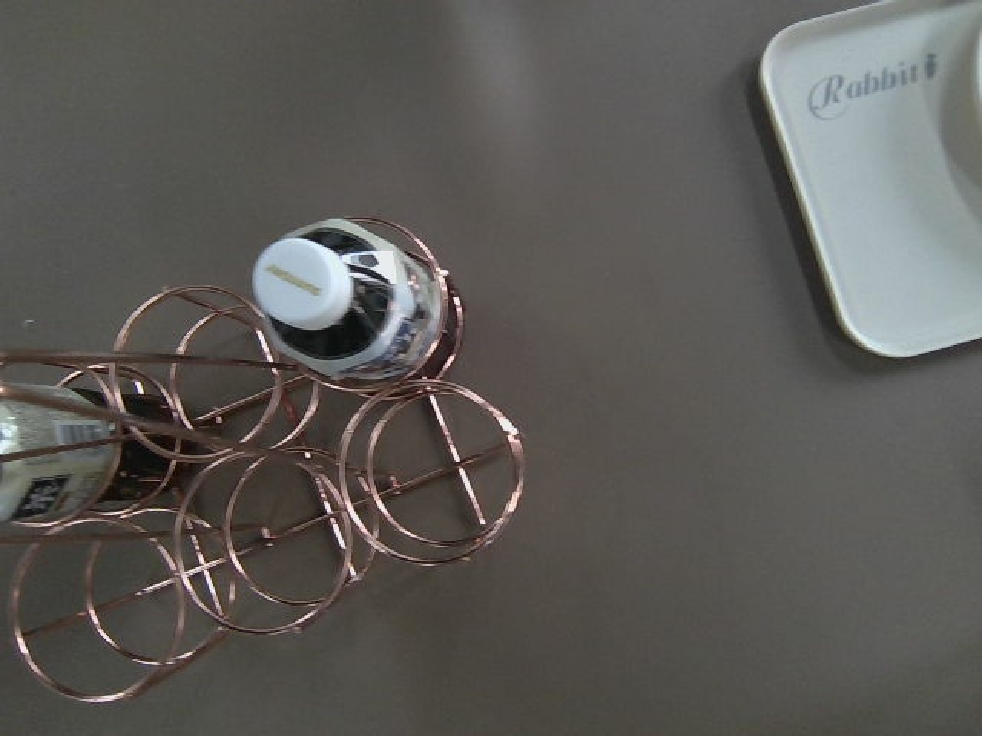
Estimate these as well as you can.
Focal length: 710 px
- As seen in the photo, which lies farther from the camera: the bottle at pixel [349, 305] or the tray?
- the tray
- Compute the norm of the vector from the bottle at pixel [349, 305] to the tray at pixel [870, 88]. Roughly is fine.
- 39 cm
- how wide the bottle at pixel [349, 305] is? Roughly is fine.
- 6 cm
